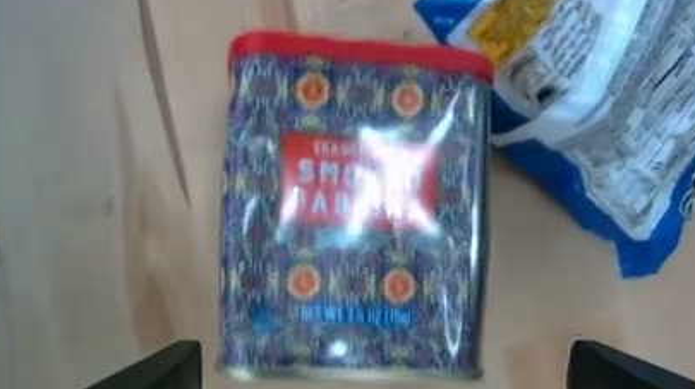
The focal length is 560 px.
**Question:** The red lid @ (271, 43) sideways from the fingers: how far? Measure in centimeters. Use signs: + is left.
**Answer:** 2.6

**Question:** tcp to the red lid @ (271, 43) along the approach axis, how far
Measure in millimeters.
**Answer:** 39

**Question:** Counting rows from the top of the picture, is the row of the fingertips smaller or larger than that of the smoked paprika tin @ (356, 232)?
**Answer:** larger

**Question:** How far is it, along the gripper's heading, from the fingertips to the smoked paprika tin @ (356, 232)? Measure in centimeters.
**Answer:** 2.8

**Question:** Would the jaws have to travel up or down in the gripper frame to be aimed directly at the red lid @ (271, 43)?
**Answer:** up

